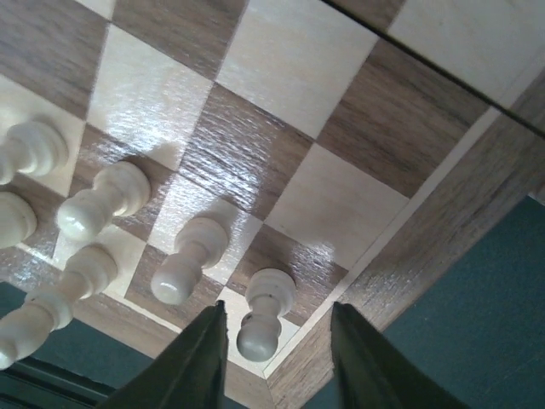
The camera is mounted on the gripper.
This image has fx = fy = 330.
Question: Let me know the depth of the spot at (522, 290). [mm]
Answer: 123 millimeters

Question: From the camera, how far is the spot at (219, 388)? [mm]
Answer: 89 millimeters

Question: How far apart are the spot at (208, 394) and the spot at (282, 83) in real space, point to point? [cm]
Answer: 8 centimeters

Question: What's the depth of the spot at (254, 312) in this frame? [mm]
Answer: 96 millimeters

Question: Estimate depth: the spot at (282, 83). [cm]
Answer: 8 centimeters

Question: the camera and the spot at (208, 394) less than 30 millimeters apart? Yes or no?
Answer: No

